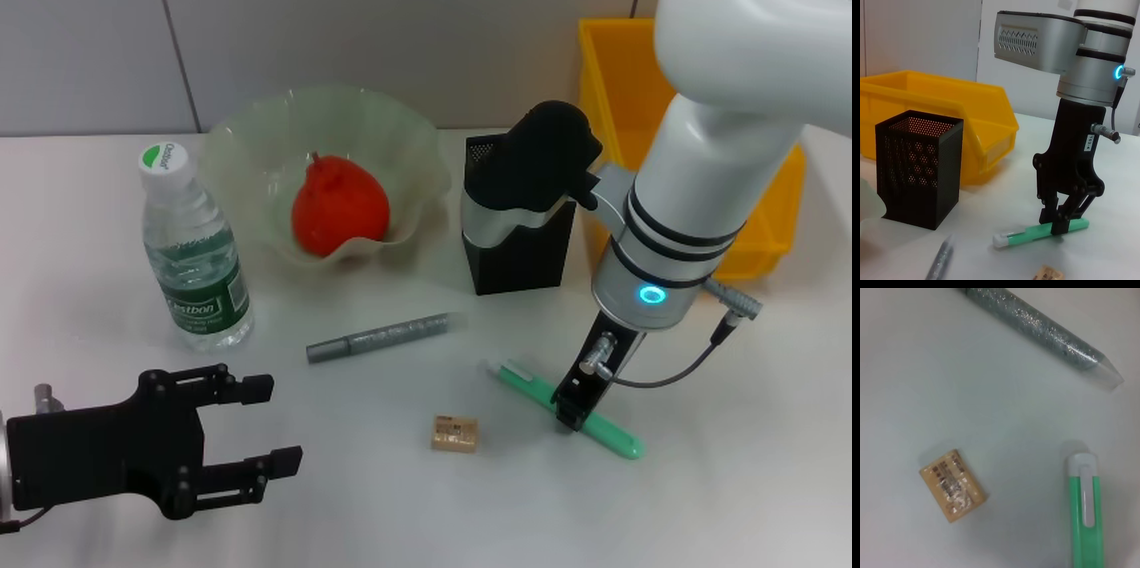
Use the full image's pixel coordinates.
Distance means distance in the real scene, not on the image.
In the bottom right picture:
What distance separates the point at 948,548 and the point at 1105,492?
8.8 cm

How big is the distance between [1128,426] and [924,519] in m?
0.121

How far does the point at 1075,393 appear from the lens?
196 millimetres

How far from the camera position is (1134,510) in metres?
0.188

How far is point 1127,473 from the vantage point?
0.190 metres

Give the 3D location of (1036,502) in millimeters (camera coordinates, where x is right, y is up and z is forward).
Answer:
(19, -40, 189)

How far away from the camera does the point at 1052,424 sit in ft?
0.637

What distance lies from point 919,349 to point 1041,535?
122mm

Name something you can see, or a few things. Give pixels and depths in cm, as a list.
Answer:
- glue (1039, 326): 18.9 cm

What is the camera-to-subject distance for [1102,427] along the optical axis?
194 millimetres

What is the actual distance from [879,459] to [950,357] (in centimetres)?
6.8

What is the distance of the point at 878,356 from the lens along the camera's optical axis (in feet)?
0.655

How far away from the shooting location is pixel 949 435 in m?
0.194

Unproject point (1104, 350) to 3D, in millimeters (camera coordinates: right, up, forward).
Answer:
(59, 43, 199)

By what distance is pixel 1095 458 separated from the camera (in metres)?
0.188
